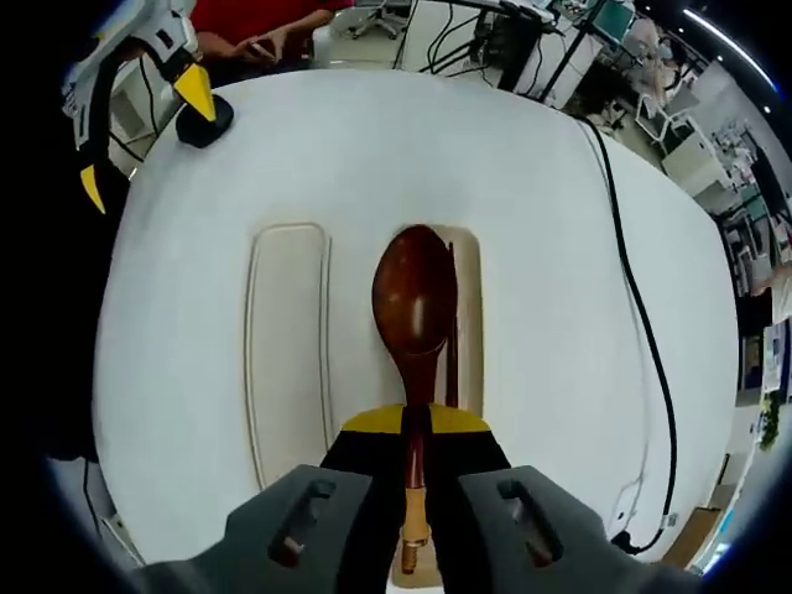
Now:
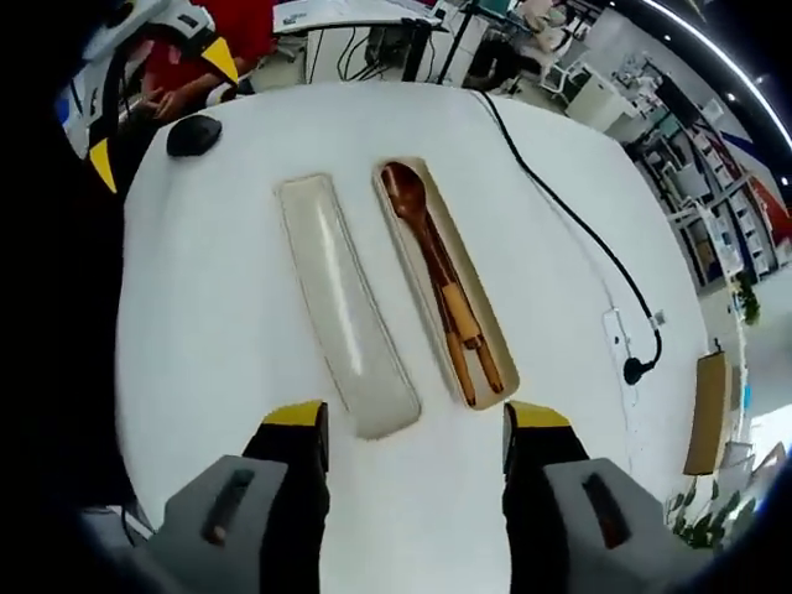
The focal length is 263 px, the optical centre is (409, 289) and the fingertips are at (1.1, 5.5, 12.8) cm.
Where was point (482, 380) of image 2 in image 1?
[429, 553]
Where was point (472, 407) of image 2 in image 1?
[404, 580]
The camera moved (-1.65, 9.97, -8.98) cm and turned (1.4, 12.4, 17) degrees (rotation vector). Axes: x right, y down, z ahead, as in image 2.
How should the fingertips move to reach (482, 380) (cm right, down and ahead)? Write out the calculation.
In image 1: (429, 553)
Lens distortion: too large to triangulate
Estimated depth ≈ 19.2 cm
Right of the camera ≈ 5.7 cm
Down from the camera ≈ 7.1 cm
Offset = (right, down, depth) - fingertips = (5.7, 7.1, 19.2) - (1.1, 5.5, 12.8) = (4.6, 1.6, 6.4) cm
Between the fingers? no
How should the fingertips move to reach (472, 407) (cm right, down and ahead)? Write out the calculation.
In image 1: (404, 580)
Lens distortion: too large to triangulate
Estimated depth ≈ 18.0 cm
Right of the camera ≈ 4.7 cm
Down from the camera ≈ 8.9 cm
Offset = (right, down, depth) - fingertips = (4.7, 8.9, 18.0) - (1.1, 5.5, 12.8) = (3.6, 3.4, 5.2) cm
Between the fingers? no
